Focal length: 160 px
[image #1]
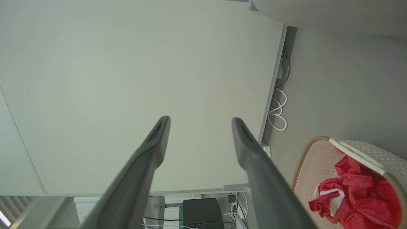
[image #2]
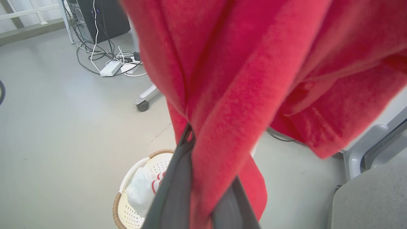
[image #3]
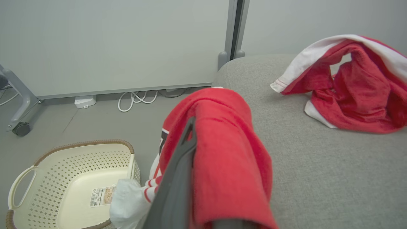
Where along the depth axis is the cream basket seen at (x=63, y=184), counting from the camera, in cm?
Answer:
The camera is 48.7cm from the cream basket seen at (x=63, y=184).
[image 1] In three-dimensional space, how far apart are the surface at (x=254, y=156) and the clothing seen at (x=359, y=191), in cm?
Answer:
approx 37.9cm
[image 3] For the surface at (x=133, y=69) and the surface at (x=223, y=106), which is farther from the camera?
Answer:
I'd go with the surface at (x=133, y=69).
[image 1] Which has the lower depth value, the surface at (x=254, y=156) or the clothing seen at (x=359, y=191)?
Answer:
That would be the surface at (x=254, y=156).
